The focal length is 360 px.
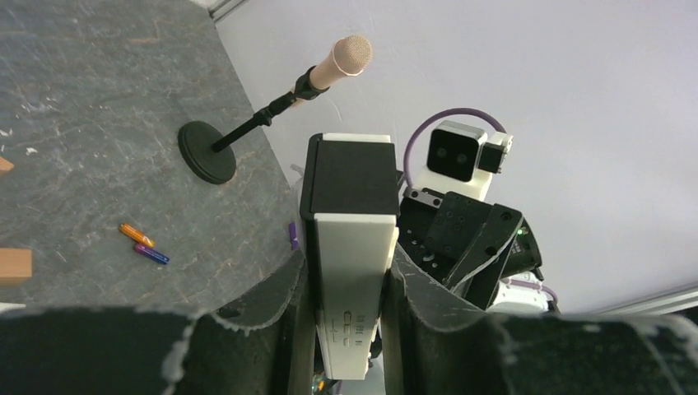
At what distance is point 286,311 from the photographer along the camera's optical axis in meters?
0.073

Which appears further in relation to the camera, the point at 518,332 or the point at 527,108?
the point at 527,108

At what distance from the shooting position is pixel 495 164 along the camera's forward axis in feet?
0.953

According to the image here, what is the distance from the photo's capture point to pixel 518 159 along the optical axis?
0.760 metres

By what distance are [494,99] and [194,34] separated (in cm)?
64.8

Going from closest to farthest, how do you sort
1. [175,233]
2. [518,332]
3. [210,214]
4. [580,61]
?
1. [518,332]
2. [175,233]
3. [210,214]
4. [580,61]

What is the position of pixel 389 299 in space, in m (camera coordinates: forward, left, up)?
(0.099, -0.010, -0.029)

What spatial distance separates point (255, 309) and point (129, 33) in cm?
65.6

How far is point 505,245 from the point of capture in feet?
0.795

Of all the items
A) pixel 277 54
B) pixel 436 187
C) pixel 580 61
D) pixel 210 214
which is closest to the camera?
pixel 436 187

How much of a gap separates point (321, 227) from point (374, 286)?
3.3 cm

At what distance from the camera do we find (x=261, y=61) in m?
0.881

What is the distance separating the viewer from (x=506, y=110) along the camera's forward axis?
753 mm

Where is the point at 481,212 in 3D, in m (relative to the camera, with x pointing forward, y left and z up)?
(0.274, -0.098, -0.012)

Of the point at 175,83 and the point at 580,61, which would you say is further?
the point at 580,61

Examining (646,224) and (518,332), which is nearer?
(518,332)

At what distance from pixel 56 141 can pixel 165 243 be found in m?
0.165

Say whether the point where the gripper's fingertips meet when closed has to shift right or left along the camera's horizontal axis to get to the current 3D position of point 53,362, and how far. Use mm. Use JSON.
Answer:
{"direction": "left", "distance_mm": 24}

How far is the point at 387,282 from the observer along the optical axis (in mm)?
104

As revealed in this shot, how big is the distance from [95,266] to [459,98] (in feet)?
2.323

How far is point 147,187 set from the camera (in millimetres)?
469

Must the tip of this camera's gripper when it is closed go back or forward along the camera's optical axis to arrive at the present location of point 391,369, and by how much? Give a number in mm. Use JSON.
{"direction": "back", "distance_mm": 54}

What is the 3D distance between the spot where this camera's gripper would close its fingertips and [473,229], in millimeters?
154

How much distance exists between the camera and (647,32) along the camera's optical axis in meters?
0.667

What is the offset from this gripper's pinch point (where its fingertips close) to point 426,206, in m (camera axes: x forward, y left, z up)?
(0.148, -0.063, 0.012)

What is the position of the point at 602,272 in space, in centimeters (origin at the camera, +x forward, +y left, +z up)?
(74.8, -53.0, -16.0)

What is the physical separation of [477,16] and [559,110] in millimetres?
260
